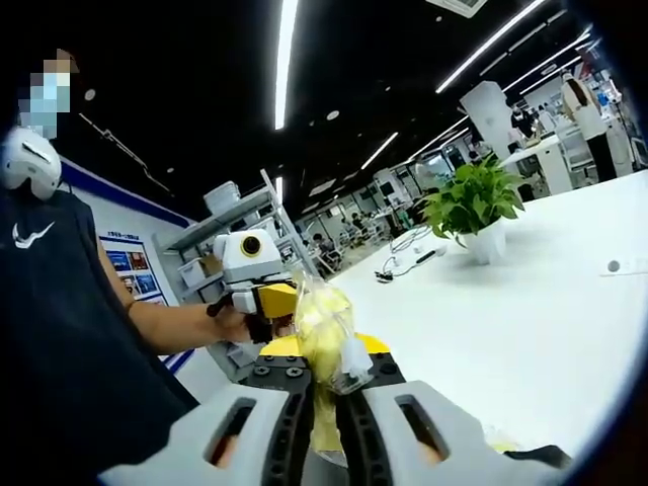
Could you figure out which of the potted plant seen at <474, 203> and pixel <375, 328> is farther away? pixel <375, 328>
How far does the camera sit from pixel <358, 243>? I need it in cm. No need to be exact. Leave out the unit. 566
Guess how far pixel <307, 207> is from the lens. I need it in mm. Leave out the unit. 5866
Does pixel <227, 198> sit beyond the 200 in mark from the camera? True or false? false
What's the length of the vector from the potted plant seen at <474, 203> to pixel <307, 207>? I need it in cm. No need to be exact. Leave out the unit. 554
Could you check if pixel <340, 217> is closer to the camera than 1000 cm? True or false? true
